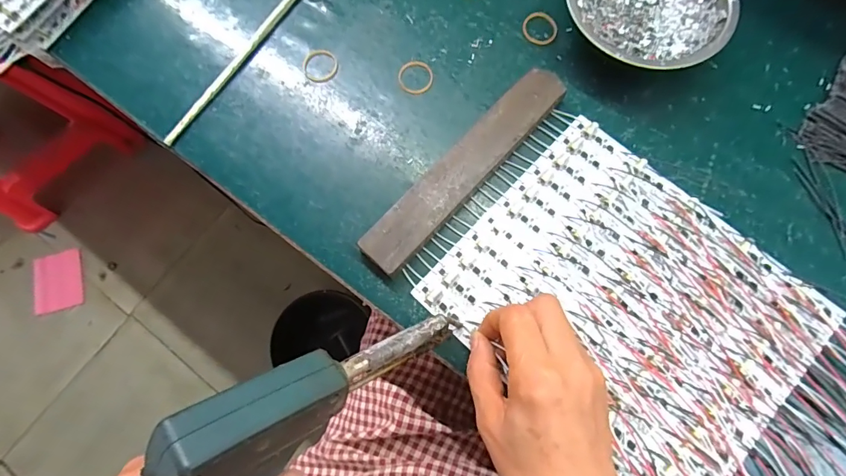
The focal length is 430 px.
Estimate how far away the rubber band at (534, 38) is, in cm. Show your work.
Endpoints: (521, 28), (558, 28)
Actual span ≈ 3.1 cm
Span in pixels = 558 − 521 = 37 px
Depth = focal length × actual span / span in pixels = 430 × 3.1 / 37 = 36.0 cm
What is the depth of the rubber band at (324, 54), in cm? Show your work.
Endpoints: (302, 66), (339, 66)
Actual span ≈ 3.1 cm
Span in pixels = 339 − 302 = 37 px
Depth = focal length × actual span / span in pixels = 430 × 3.1 / 37 = 36.0 cm
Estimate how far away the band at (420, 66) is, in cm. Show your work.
Endpoints: (397, 77), (433, 77)
Actual span ≈ 3.0 cm
Span in pixels = 433 − 397 = 36 px
Depth = focal length × actual span / span in pixels = 430 × 3.0 / 36 = 35.8 cm
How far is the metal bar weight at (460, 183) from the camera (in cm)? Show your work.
Endpoints: (372, 260), (557, 75)
Actual span ≈ 19.7 cm
Span in pixels = √((557 − 372)² + (260 − 75)²) = 262 px
Depth = focal length × actual span / span in pixels = 430 × 19.7 / 262 = 32.3 cm
